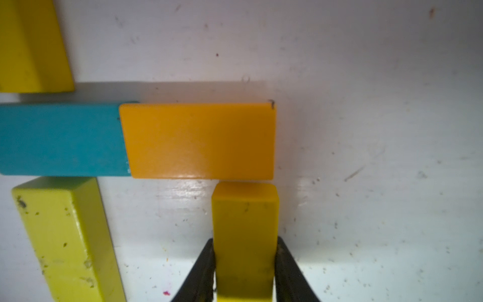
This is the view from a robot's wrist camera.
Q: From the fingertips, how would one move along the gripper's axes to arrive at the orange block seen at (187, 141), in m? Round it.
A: 0.02 m to the left, 0.06 m up and 0.00 m back.
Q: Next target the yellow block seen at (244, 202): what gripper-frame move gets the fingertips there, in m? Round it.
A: Move 0.00 m to the right, 0.04 m up and 0.01 m back.
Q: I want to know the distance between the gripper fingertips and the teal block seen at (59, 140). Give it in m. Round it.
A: That's about 0.10 m.
